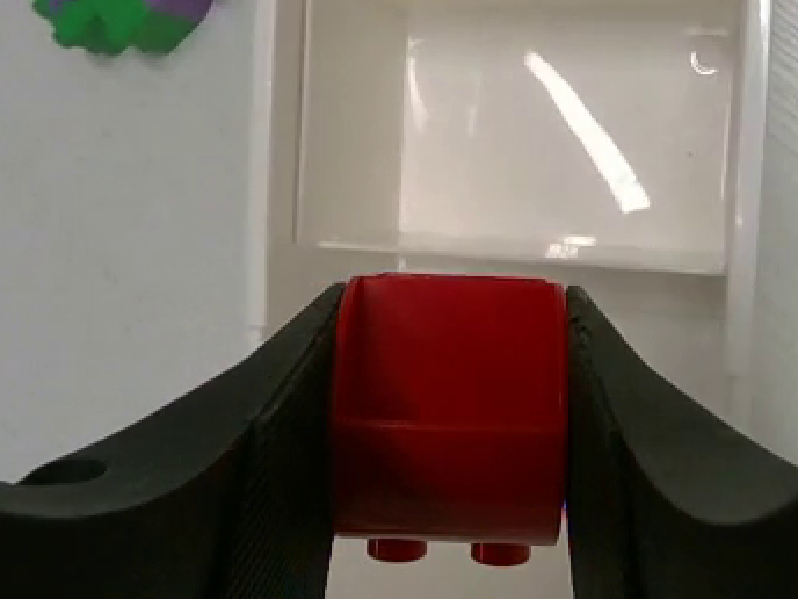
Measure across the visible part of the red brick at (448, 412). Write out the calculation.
Physical span ≈ 3.5 cm
Opposite edges: (444, 539), (453, 277)
Span in pixels = √((453 - 444)² + (539 - 277)²) = 262 px
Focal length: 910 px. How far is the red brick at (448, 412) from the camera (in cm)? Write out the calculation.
Depth = focal length · physical span / span in pixels = 910 · 3.5 / 262 = 12.2 cm
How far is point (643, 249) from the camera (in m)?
0.322
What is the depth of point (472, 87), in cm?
34.1
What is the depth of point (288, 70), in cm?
27.3
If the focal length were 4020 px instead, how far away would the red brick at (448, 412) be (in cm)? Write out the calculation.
Depth = focal length · physical span / span in pixels = 4020 · 3.5 / 262 = 53.7 cm
